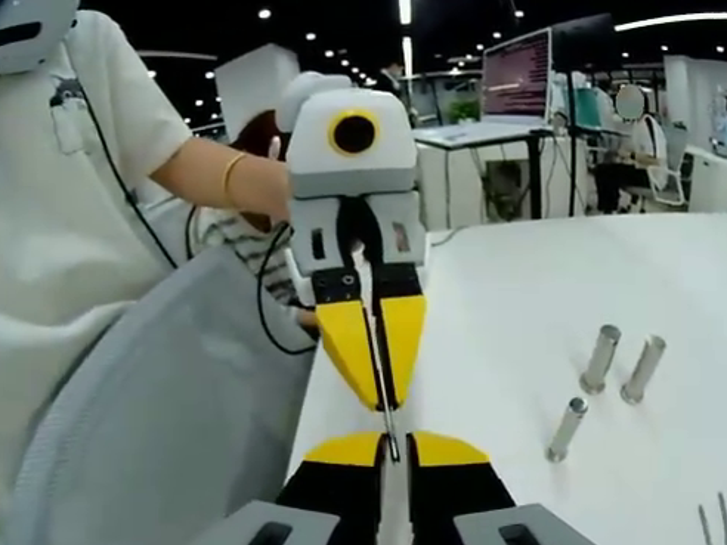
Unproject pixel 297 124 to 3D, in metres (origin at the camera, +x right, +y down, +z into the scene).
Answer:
(-0.038, -0.083, 0.159)

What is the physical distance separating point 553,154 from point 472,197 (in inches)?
25.15

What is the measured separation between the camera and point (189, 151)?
32.7 cm

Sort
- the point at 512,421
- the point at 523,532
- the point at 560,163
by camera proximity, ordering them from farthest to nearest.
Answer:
1. the point at 560,163
2. the point at 512,421
3. the point at 523,532

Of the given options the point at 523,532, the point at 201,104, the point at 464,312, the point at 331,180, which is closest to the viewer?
the point at 523,532

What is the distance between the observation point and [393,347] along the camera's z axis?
0.122m

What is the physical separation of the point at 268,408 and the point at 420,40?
5.879 m

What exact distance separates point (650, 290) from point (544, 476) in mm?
317

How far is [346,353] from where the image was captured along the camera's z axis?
120 millimetres

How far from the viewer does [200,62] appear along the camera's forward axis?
3.236 meters

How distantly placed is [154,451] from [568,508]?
0.307m

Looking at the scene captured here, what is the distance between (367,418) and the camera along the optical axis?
0.817 ft

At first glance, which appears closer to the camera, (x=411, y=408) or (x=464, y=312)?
(x=411, y=408)

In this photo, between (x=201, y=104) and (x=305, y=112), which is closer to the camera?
(x=305, y=112)

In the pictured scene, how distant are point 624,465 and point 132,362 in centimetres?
38.4

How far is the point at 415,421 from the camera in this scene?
23.6 cm

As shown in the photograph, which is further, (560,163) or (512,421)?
(560,163)

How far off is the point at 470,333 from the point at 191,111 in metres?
5.460

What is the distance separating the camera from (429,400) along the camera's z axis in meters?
0.252

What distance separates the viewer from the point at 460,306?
362mm

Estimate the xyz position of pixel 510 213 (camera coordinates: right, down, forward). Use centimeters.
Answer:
(120.3, -50.8, 236.1)

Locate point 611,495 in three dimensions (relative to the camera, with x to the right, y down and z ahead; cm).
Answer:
(17.0, 15.3, 12.2)

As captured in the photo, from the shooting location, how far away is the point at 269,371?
0.310 meters
